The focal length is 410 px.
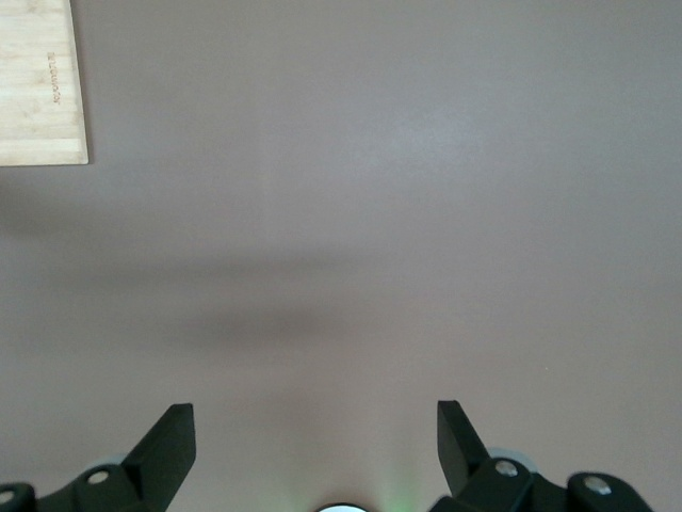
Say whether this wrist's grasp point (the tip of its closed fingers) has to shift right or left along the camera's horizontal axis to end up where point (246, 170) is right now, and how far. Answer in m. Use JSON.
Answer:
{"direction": "left", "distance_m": 0.133}

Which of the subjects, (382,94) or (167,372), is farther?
(167,372)

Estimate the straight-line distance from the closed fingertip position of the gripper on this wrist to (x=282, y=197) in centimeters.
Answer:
48.3

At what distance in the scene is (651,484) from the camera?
0.68 metres

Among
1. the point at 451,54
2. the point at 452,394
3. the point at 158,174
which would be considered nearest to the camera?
the point at 451,54

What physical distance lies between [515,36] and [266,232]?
17.69 inches

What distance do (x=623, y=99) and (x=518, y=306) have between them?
0.33m

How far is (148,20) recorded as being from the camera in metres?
0.58

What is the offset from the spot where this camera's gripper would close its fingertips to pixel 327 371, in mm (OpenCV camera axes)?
(-15, 123, 496)

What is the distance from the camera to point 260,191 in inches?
24.24

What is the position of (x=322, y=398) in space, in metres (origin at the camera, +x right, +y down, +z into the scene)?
(-0.035, 0.228, 0.667)

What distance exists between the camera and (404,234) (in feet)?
2.04

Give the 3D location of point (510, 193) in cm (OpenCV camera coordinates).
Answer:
(24.6, -9.4, 60.6)

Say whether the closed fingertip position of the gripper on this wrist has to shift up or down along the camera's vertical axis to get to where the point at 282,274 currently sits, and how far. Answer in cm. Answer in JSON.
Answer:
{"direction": "up", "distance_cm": 3.4}

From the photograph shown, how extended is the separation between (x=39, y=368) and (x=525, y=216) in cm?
81.2

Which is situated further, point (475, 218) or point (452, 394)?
point (452, 394)

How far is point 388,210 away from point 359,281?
0.12 metres

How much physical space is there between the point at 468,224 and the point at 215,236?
38.2cm

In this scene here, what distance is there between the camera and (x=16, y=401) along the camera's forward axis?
0.68 m

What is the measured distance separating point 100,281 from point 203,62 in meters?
0.37

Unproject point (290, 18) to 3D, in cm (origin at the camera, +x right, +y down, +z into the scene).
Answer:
(-7.5, -33.5, 57.5)

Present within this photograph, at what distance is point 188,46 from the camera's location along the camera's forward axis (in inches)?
23.01

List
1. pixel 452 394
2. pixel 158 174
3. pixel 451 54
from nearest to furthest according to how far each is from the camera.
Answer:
pixel 451 54, pixel 158 174, pixel 452 394

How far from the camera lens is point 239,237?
0.63 meters

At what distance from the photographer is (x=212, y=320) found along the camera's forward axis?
0.65 m

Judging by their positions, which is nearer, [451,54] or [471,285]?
[451,54]

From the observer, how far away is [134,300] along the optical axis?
0.65 metres
